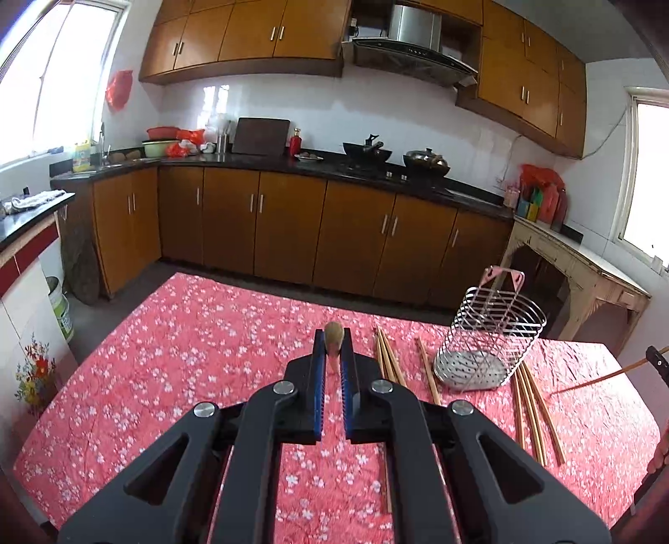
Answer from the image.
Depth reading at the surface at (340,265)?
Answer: 1.52 metres
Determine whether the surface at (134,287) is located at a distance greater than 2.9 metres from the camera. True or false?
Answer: false
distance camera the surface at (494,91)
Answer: 1.11 metres
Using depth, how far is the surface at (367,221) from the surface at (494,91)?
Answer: 1.26 metres
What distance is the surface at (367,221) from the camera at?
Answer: 1.39 metres
